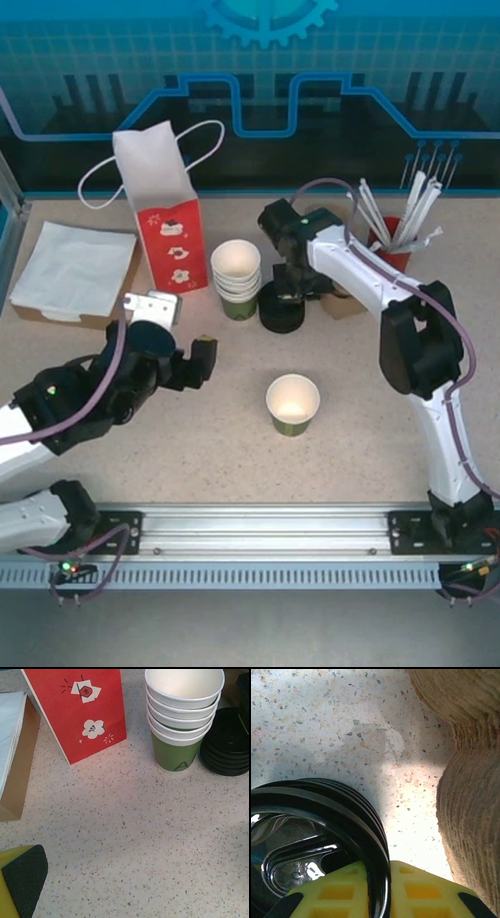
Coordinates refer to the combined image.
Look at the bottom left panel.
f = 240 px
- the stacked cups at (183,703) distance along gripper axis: 18 cm
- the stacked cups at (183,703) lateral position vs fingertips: right: 2 cm
